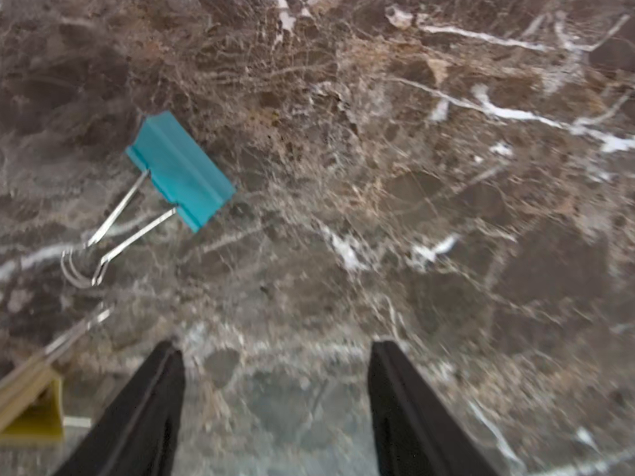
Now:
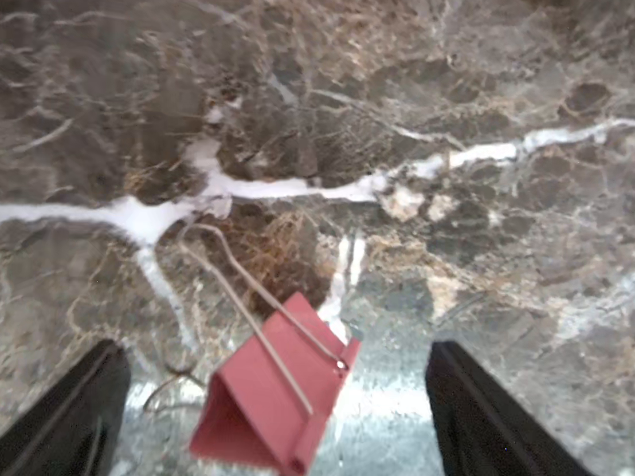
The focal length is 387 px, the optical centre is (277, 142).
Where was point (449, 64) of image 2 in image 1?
[12, 196]
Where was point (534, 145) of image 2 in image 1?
[90, 241]
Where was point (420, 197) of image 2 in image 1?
[0, 295]
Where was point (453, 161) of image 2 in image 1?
[24, 264]
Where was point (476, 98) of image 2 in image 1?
[36, 216]
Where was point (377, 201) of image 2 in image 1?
out of view
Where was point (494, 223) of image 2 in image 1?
[66, 305]
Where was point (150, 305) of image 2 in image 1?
out of view
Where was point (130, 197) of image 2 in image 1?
out of view
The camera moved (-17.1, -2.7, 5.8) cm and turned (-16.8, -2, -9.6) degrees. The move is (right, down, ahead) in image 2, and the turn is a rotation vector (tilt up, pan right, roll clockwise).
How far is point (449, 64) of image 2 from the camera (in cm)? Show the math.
Same point in image 1: (12, 196)
Lens distortion: small
Corrected for the turn = (12, 196) rotated by (16.8, 2, 9.6) degrees = (31, 38)
Shift in x = 31 − 449 = -418 px
Pixels from centre = 31 − 277 = -246 px
Depth = (focal length × move right − pixels from centre × move ahead) / shift = (387 × (-17.1) − (-246) × 5.8) / (-418) = (-6617.7 − (-1426.8)) / (-418) = -5190.9 / (-418) = 12.4 cm
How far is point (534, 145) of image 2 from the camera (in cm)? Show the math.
Same point in image 1: (90, 241)
Lens distortion: small, but non-square pixels can throw off triangulation
Estimated depth ≈ 13.1 cm
